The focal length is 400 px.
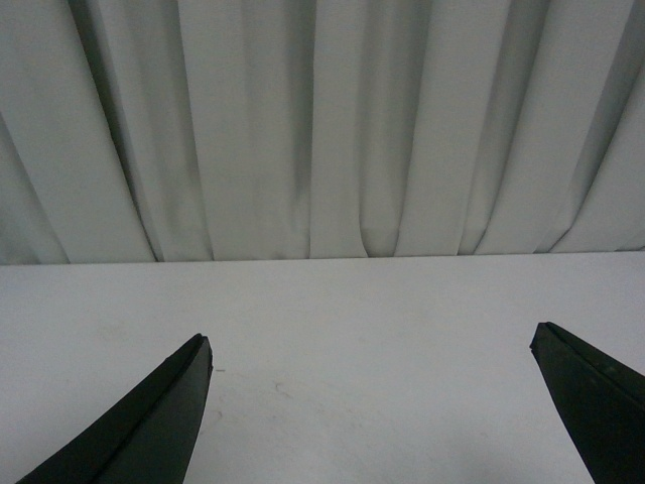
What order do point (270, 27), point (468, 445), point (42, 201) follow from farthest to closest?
point (42, 201) → point (270, 27) → point (468, 445)

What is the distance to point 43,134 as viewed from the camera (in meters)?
0.470

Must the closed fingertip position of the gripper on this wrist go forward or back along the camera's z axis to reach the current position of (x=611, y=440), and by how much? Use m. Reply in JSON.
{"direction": "back", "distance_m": 0.027}

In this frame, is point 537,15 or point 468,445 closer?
point 468,445

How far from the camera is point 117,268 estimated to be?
1.940 feet

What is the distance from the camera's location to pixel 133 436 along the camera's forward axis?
0.071 m

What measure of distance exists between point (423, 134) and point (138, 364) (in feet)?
1.372

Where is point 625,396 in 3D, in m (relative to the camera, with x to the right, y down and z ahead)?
(0.053, 0.026, 0.069)

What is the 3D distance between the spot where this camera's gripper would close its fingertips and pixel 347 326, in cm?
39.6

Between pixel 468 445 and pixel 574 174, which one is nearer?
pixel 468 445

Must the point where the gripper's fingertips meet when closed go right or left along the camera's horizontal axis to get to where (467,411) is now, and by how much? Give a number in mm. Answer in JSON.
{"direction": "right", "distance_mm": 131}

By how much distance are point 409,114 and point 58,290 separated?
520 millimetres

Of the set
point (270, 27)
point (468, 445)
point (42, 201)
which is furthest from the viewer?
point (42, 201)

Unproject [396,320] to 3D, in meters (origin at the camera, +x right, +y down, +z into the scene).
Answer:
(0.092, 0.091, 0.500)

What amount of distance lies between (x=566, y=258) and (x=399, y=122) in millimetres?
355

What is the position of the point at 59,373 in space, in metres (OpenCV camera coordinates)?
(-0.281, 0.135, 0.425)

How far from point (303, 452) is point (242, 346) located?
0.150 metres

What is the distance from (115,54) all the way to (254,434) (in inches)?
16.09

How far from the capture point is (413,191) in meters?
0.529

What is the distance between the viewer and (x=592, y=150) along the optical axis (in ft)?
1.706

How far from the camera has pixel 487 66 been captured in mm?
433

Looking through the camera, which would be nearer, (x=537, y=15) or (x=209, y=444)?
(x=209, y=444)

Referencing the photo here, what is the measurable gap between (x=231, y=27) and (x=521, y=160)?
1.241ft

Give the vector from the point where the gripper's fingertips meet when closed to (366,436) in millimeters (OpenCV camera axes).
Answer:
(31, 149, 262)

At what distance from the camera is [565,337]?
0.087 m

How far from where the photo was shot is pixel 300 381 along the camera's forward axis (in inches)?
16.34

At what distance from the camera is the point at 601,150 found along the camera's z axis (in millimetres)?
523
